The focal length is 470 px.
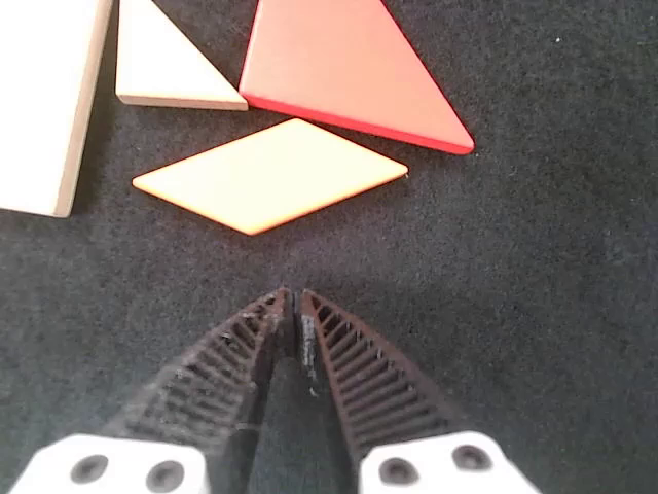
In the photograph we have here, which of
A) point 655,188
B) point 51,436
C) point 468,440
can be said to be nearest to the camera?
point 468,440

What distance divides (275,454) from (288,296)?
46 mm

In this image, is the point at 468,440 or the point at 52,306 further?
the point at 52,306

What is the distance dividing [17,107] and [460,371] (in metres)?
0.142

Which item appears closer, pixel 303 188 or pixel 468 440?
pixel 468 440

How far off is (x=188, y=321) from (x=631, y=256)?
13.4 cm

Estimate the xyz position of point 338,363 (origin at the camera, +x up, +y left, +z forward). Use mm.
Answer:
(-25, -3, 96)

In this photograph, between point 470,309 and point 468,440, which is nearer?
point 468,440

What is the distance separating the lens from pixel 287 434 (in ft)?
0.431

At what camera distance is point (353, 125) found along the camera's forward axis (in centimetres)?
13.6

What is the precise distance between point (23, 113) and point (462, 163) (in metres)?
0.124

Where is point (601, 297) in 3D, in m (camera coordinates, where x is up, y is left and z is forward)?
(-0.017, -0.084, 0.142)

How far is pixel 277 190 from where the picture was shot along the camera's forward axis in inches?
5.07

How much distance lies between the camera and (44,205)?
12.5cm

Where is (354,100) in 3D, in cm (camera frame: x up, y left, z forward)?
(4.0, -0.9, 13.4)

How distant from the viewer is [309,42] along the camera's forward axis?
0.444 feet

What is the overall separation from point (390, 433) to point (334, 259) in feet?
0.205

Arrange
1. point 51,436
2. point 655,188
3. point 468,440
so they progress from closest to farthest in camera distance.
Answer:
point 468,440, point 51,436, point 655,188

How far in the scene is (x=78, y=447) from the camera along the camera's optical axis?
2.85 inches

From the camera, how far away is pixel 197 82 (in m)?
0.131

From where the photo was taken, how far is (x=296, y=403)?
0.132 m

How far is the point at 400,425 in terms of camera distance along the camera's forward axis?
3.21 inches
